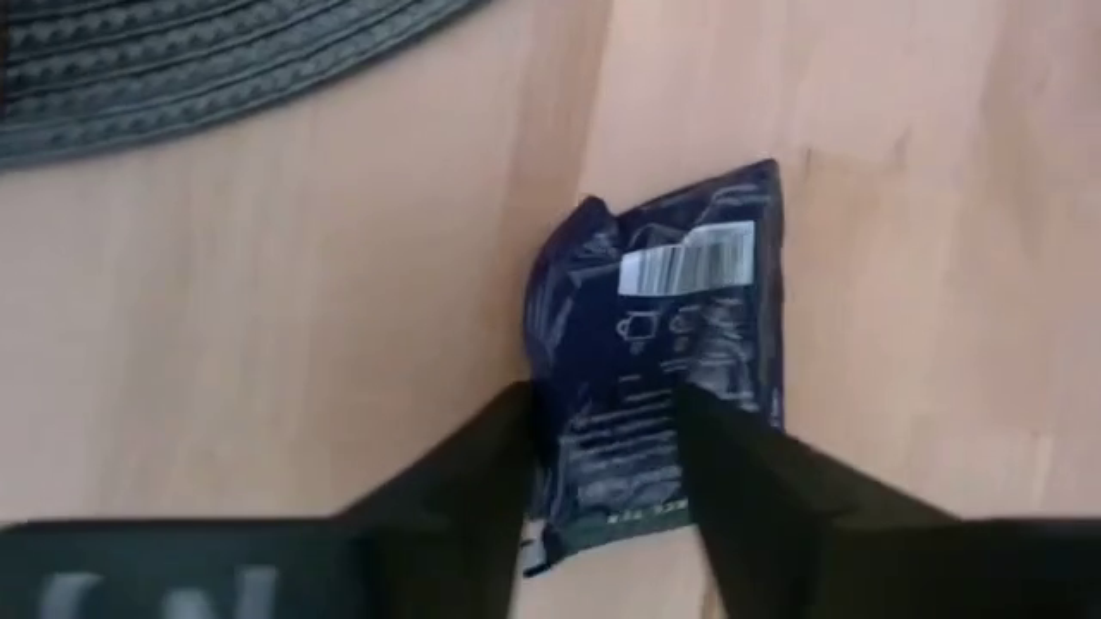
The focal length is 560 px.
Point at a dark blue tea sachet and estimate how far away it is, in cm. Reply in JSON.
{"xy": [670, 327], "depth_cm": 9.8}
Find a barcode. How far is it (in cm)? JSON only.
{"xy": [688, 262], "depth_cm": 9.7}
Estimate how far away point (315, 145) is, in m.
0.094
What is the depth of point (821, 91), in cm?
11.4
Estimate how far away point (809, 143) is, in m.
0.115
